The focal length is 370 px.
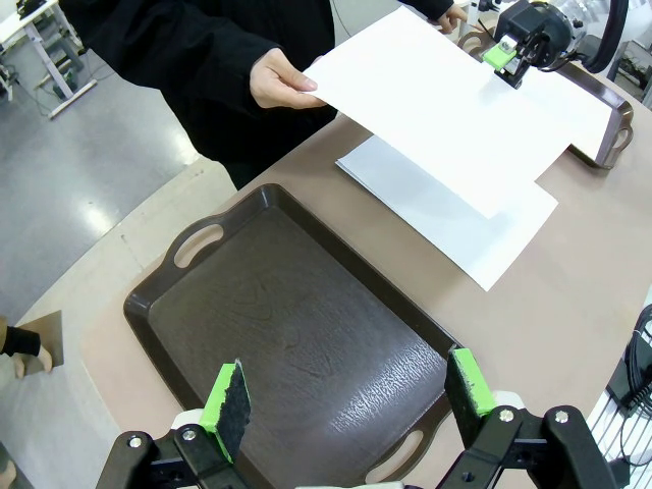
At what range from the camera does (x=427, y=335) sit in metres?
0.42

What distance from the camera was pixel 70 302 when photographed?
1505 millimetres

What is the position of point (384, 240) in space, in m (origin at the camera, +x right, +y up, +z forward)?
(0.081, 0.012, 0.500)

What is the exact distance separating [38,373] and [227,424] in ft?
6.37

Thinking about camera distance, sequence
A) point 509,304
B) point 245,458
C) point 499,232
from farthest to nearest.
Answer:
point 499,232 → point 509,304 → point 245,458

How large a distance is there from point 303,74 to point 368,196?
0.20 m

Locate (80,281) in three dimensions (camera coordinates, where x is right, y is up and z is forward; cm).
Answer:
(-122.0, -15.9, 155.5)

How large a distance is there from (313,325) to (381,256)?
0.13m

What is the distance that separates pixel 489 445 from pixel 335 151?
1.794 feet

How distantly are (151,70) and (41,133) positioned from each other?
2.80 meters

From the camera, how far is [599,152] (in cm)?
53.8

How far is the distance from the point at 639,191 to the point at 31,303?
2.46 m

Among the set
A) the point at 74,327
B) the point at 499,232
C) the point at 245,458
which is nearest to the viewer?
the point at 245,458

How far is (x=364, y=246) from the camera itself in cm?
50.0

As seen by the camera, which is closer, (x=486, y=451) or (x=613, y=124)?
(x=486, y=451)

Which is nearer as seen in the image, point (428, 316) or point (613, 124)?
point (428, 316)

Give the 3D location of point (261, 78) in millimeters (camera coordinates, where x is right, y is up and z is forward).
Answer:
(-77, 206, 407)

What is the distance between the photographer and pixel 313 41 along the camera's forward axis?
1.884 feet

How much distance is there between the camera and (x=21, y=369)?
4.391ft

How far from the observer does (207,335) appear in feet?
1.50

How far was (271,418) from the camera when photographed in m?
0.40

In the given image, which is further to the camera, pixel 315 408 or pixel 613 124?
pixel 613 124

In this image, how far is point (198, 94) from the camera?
46.6 cm
